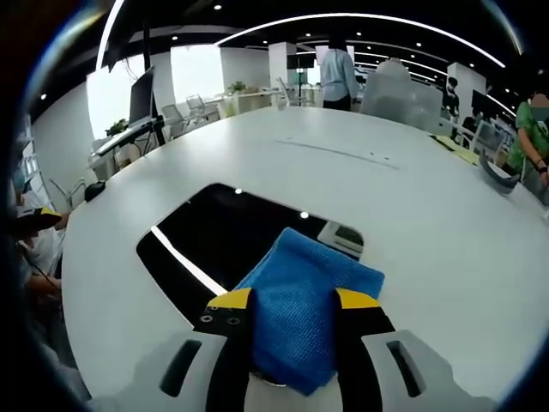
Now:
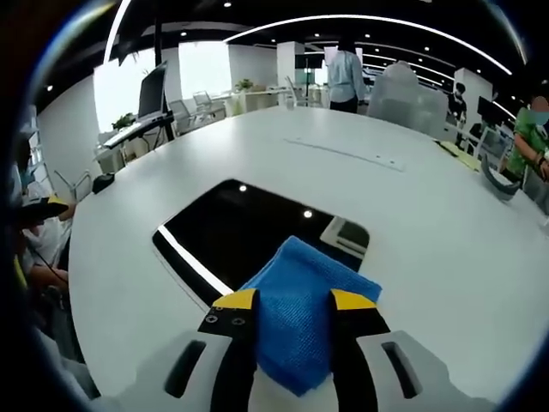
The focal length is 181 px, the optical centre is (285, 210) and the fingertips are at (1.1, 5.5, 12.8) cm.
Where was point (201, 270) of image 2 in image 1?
[195, 271]
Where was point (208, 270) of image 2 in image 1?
[203, 272]
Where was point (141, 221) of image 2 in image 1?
[131, 227]
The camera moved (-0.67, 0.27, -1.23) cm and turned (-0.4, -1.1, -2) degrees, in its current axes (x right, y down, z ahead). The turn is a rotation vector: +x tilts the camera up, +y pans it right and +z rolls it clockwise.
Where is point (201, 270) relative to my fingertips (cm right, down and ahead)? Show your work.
Match in image 1: (195, 271)
Lens distortion: too large to triangulate
Depth ≈ 15.6 cm
Right of the camera ≈ -8.2 cm
Down from the camera ≈ 5.9 cm
Offset = (right, down, depth) − fingertips = (-8.2, 5.9, 15.6) − (1.1, 5.5, 12.8) = (-9.3, 0.4, 2.8) cm
Between the fingers? no
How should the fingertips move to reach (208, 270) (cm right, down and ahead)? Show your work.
Match in image 1: (203, 272)
Lens distortion: too large to triangulate
Depth ≈ 15.7 cm
Right of the camera ≈ -7.4 cm
Down from the camera ≈ 5.9 cm
Offset = (right, down, depth) − fingertips = (-7.4, 5.9, 15.7) − (1.1, 5.5, 12.8) = (-8.5, 0.4, 2.9) cm
Between the fingers? no
